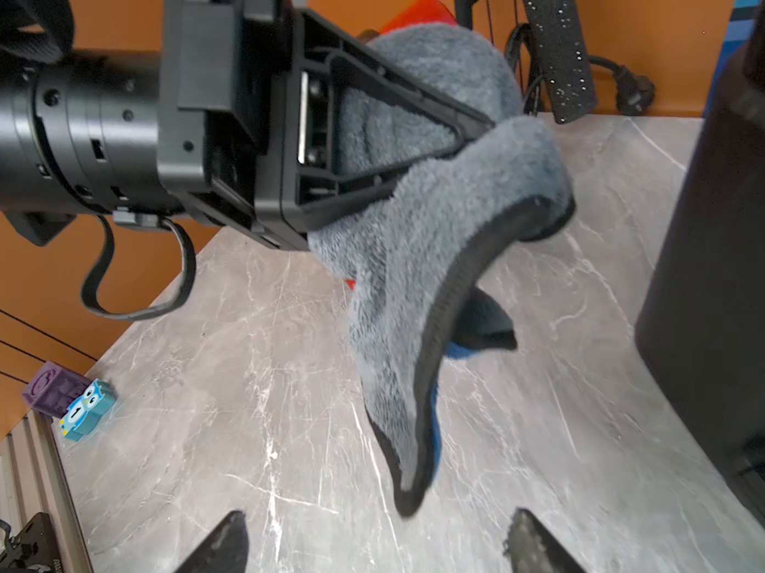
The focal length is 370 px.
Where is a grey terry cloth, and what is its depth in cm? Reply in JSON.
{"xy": [417, 249], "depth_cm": 11.1}
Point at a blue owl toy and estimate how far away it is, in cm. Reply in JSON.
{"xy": [85, 410], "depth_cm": 49.8}
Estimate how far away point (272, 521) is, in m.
0.33
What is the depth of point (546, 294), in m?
0.34
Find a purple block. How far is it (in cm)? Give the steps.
Pixel: (56, 387)
Endpoints: (35, 375), (71, 402)
Size in the image = sqrt((71 - 35)**2 + (402 - 375)**2) = 45 px
True size ~ 6.0 cm
Depth = focal length * true size / size in the image = 370 * 6.0 / 45 = 49.3 cm
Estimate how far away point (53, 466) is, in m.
0.49
